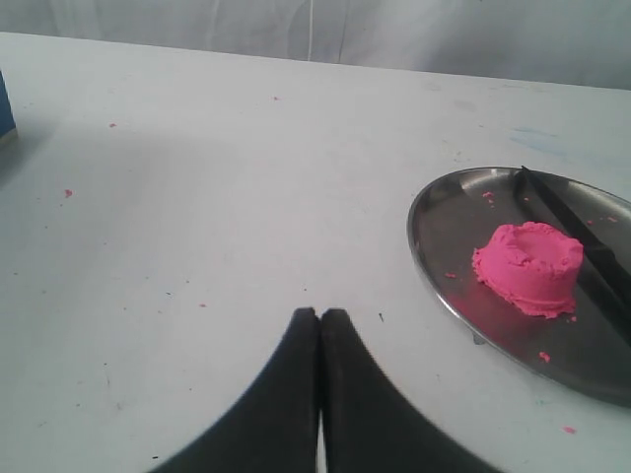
With x increasing rightward, is the step dx from the image centre to the plate at column 452, row 221 positive?
yes

Sorting the image centre and the pink dough at column 528, row 263 by x ascending, which comes first, the object or the centre?
the centre

